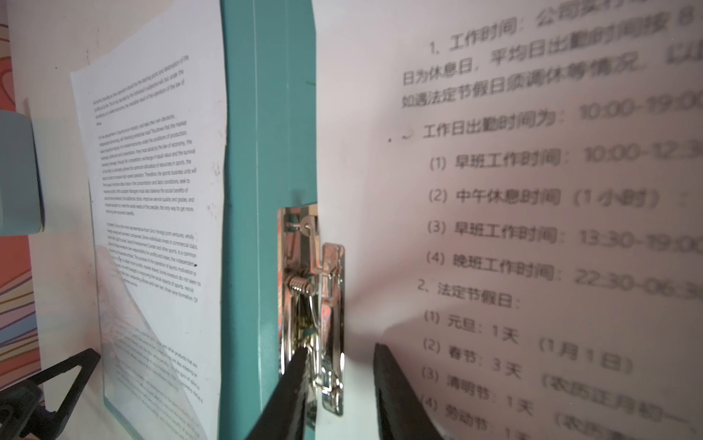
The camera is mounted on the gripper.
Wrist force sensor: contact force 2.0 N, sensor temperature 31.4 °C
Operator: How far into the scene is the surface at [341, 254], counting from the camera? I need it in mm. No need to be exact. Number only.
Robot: 100
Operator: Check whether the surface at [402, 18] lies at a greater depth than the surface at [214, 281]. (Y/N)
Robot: N
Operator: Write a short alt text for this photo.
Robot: Close-up of printed pages in Chinese and English around a shiny metal clip, with dark gripper tips at the bottom edge.
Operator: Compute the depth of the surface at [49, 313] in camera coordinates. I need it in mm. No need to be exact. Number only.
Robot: 356
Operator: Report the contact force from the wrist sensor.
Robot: 2.0 N
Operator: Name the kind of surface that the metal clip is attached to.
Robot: A teal board
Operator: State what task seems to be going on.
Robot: The gripper seems to be handling printed papers on a clipboard.
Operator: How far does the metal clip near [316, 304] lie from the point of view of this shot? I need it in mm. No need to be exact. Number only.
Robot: 107
